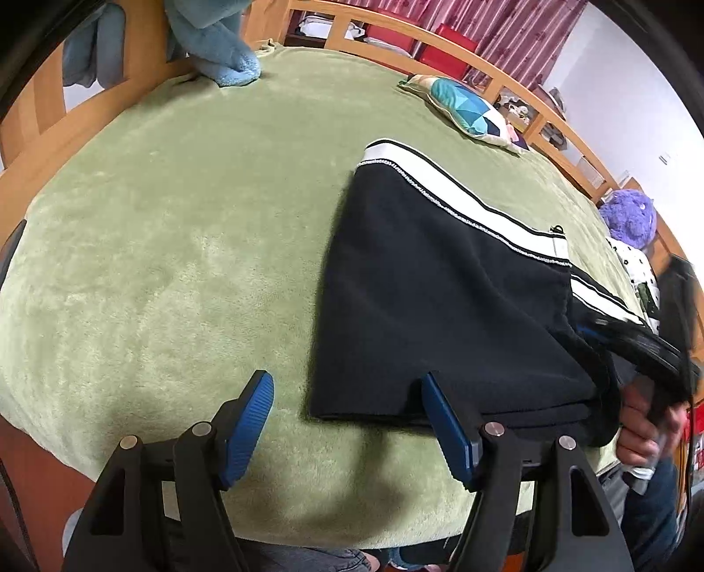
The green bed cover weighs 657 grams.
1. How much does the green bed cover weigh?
The green bed cover weighs 657 grams.
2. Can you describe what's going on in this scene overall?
A black garment with white stripes lies on a bed with a green cover and a wooden frame, with two gripper devices with blue pads in front of it. A person's hand holds one device's handle at the right. Pillows, plush-looking items and a patterned curtain are visible around the bed.
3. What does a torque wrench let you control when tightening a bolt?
How much torque is applied
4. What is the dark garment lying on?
The green bed cover
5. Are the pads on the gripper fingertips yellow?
No, they're blue.
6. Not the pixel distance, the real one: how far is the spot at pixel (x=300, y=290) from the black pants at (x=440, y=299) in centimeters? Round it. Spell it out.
Ten centimetres.
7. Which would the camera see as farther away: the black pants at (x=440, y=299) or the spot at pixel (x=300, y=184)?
The spot at pixel (x=300, y=184).
